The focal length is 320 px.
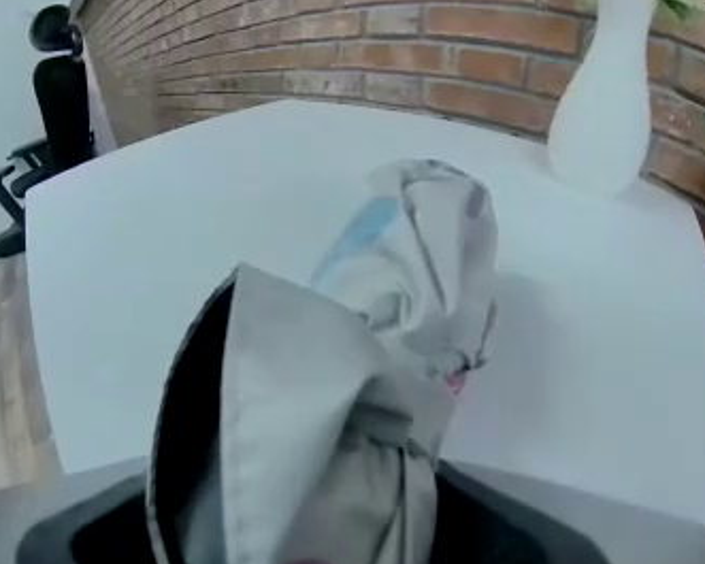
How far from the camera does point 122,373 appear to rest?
136mm

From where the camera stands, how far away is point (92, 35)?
1413mm

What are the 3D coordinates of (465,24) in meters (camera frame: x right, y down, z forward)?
(0.180, -0.386, 0.413)

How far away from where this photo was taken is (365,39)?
52.6 cm

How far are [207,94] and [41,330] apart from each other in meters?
1.07

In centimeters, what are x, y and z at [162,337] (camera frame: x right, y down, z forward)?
(-10.4, 3.0, 15.6)

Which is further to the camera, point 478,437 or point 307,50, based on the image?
point 307,50

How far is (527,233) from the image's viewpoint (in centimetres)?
23.7

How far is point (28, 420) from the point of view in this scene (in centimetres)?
75.3

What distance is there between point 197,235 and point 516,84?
1.577ft

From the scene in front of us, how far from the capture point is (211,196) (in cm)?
29.1

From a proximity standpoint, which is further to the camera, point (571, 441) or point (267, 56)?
point (267, 56)

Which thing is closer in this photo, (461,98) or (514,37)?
(514,37)

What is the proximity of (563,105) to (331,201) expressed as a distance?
0.859 feet

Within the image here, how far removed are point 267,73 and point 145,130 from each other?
1.28 meters

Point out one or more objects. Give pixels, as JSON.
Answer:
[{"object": "folded umbrella", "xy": [346, 394]}]

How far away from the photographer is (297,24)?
1.938 feet

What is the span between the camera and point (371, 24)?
0.50 m
